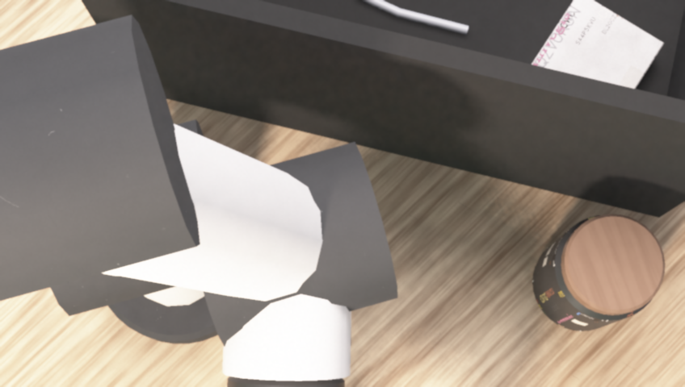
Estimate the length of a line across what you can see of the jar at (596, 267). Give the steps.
Actual size ≈ 6.8 cm
Edge pixels: (579, 222), (616, 320)
Size in pixels = sqrt((616 - 579)^2 + (320 - 222)^2) = 105 px
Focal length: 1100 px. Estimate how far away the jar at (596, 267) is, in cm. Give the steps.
Depth = focal length * actual size / size in pixels = 1100 * 6.8 / 105 = 71.2 cm
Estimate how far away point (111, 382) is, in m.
0.787
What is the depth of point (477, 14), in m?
0.840
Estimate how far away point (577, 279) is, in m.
0.689
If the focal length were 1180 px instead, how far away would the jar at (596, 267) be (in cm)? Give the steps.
Depth = focal length * actual size / size in pixels = 1180 * 6.8 / 105 = 76.4 cm
